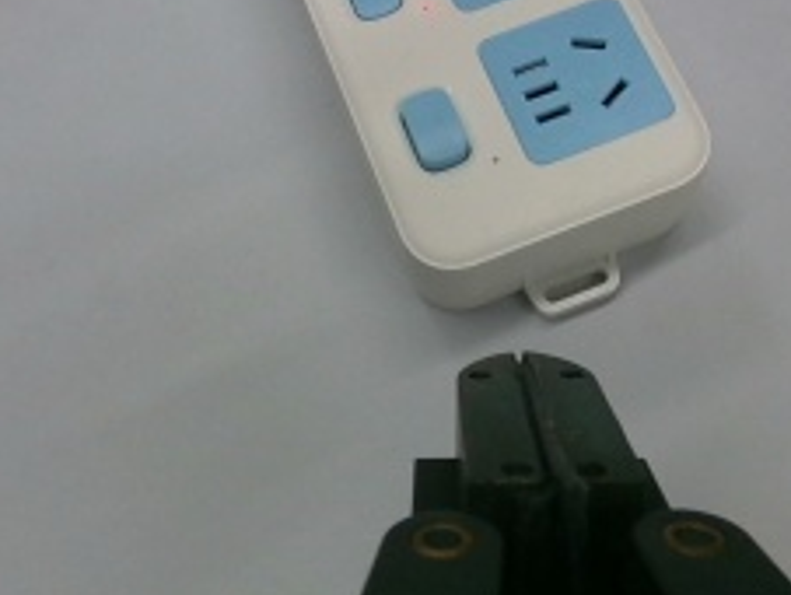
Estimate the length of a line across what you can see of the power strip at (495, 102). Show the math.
Real size ≈ 6.9 cm
Edge pixels: (369, 153), (658, 37)
Size in the image = sqrt((658 - 369)^2 + (153 - 37)^2) = 311 px
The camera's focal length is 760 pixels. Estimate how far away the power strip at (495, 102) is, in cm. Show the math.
Distance from the camera = focal length * real size / size in the image = 760 * 6.9 / 311 = 16.9 cm
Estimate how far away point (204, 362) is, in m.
0.186
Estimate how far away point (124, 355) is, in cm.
18.7
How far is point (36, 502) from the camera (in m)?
0.179
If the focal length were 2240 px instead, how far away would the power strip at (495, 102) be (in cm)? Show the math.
Distance from the camera = focal length * real size / size in the image = 2240 * 6.9 / 311 = 49.7 cm
